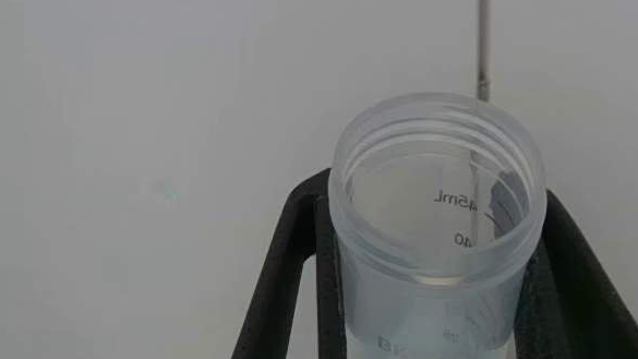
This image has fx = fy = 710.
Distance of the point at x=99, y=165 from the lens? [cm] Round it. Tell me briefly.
I'd estimate 28 cm.
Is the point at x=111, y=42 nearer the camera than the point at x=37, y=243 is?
yes
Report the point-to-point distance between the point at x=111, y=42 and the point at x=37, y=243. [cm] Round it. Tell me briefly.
Just about 10 cm.
